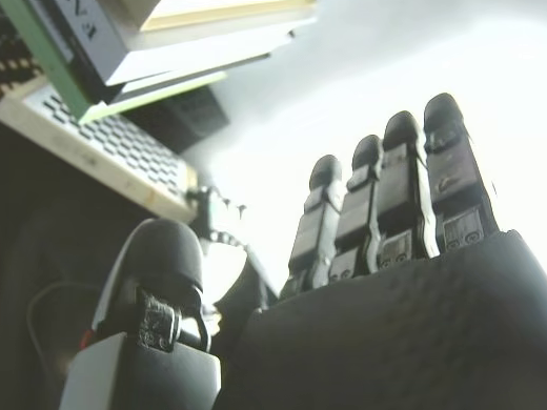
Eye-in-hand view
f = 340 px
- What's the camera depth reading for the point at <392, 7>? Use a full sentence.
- Looking through the camera, the point at <392, 7> is about 35.3 centimeters away.
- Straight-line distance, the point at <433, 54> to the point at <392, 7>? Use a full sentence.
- The direct distance between the point at <433, 54> and the point at <392, 7> works out to 6.2 centimeters.
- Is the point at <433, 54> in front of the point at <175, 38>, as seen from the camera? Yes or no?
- no
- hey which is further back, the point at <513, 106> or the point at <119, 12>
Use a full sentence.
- Ranking the point at <513, 106> and the point at <119, 12> by depth, the farther comes out as the point at <513, 106>.
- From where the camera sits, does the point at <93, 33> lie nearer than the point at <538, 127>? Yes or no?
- yes
